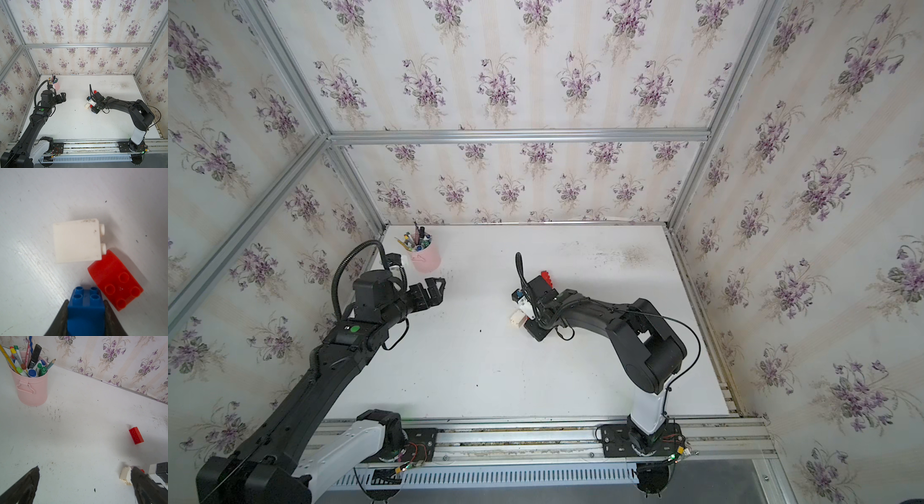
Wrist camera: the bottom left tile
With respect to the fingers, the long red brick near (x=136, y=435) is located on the right.
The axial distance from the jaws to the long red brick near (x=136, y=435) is 26.9 cm.
